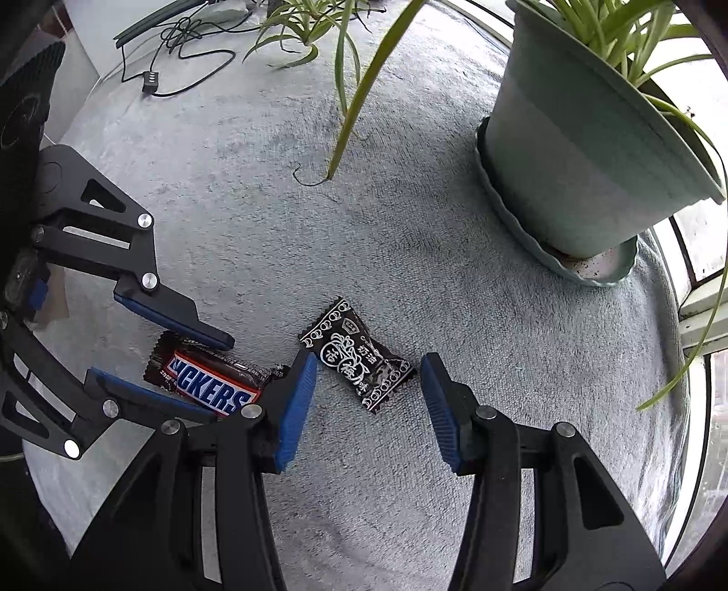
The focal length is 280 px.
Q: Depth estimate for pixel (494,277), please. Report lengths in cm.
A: 14.0 cm
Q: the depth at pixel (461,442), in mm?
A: 69 mm
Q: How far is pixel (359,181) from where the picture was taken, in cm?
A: 15.7 cm
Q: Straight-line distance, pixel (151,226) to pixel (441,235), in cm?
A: 14.6 cm
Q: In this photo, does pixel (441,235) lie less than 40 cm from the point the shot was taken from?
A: yes
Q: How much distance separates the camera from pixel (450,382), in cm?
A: 9.6 cm
